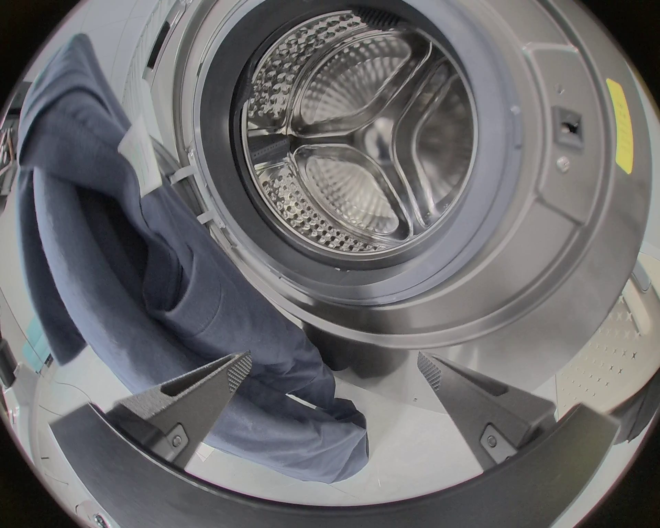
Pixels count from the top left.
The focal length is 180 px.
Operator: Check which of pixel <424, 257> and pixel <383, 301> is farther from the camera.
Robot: pixel <383, 301>
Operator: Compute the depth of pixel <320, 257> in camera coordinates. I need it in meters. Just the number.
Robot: 0.266
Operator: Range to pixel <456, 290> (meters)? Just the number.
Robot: 0.120
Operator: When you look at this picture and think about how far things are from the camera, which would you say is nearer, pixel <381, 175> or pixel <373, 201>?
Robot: pixel <381, 175>
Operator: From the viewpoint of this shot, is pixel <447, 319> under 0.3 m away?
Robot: yes
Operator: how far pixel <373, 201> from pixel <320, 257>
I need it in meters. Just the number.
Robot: 0.245
